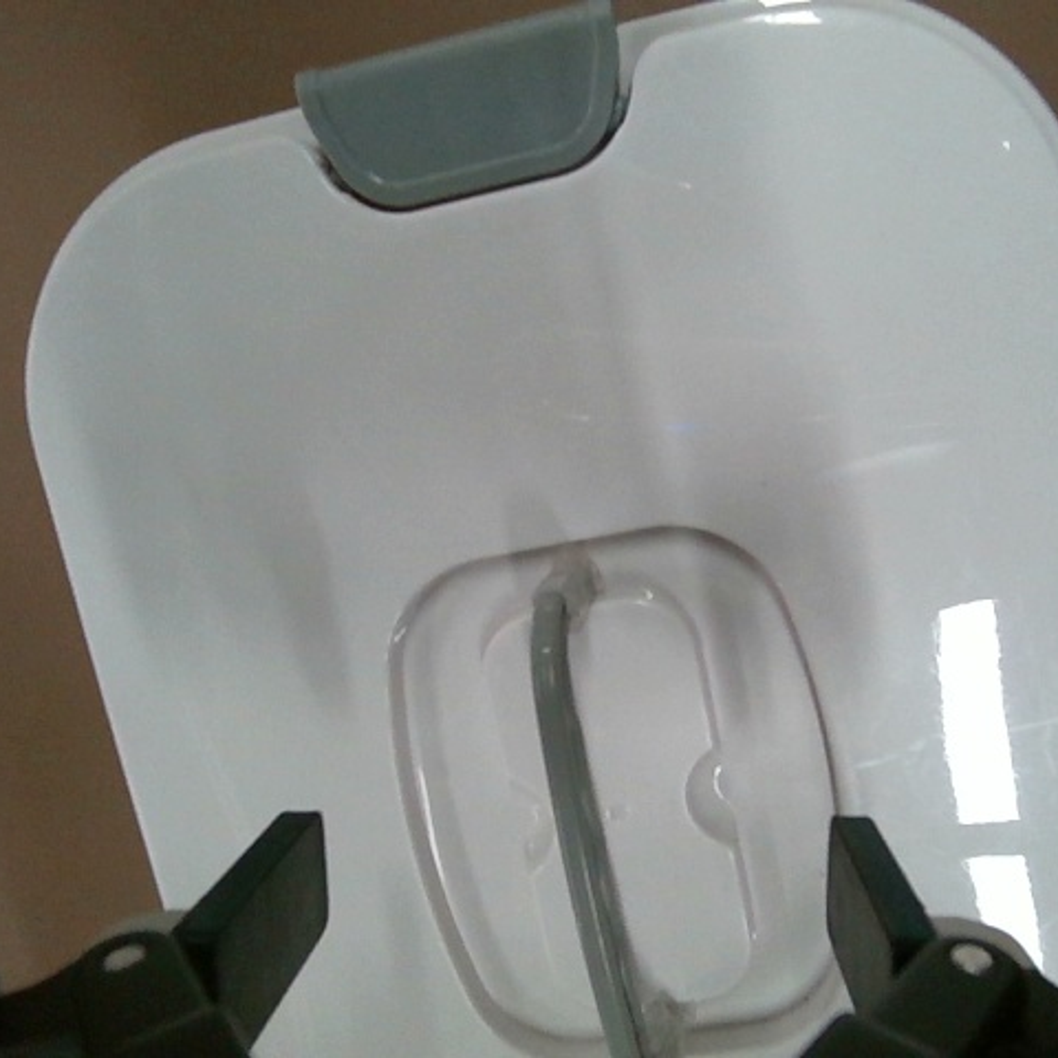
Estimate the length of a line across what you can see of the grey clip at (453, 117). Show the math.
Actual size ≈ 6.2 cm
Endpoints: (320, 151), (621, 75)
Apparent size = √((621 - 320)² + (151 - 75)²) = 310 px
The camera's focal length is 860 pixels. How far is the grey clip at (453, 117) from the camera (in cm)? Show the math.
Distance from the camera = focal length × actual size / apparent size = 860 × 6.2 / 310 = 17.2 cm
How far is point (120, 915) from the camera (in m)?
0.38
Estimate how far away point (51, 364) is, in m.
0.19
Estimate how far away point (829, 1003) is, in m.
0.20
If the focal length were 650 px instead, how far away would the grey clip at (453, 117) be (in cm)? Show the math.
Distance from the camera = focal length × actual size / apparent size = 650 × 6.2 / 310 = 13.0 cm
